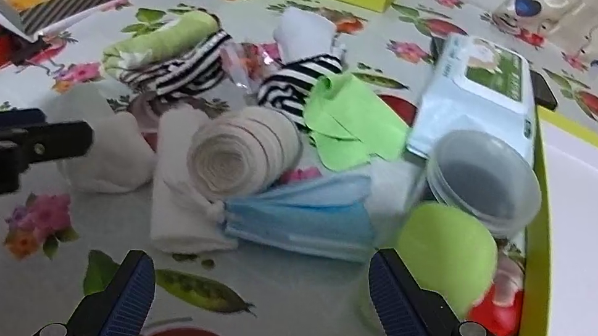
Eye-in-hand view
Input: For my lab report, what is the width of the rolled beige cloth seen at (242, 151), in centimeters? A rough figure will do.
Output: I'd estimate 5 centimeters.
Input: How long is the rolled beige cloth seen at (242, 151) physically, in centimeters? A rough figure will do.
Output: I'd say 7 centimeters.
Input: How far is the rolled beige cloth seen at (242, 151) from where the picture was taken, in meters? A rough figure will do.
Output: Roughly 0.19 meters.
